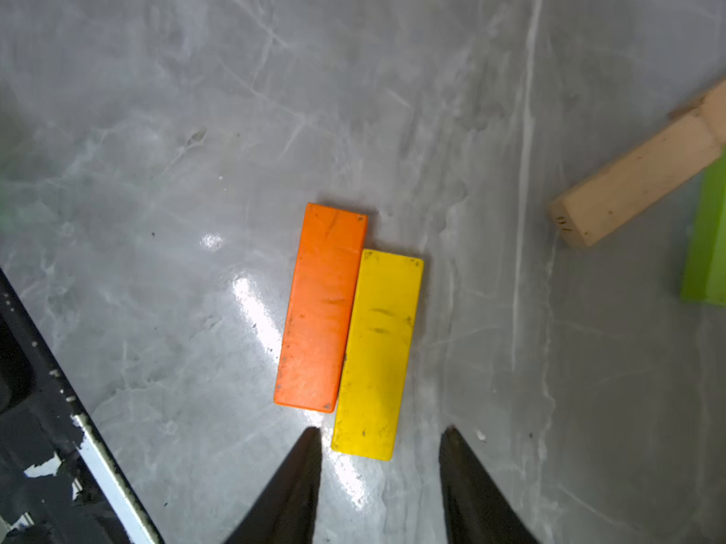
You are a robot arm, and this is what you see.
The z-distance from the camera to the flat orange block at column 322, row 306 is 6in.
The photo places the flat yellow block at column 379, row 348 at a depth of 6in.
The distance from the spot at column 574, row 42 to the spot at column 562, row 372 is 6in.
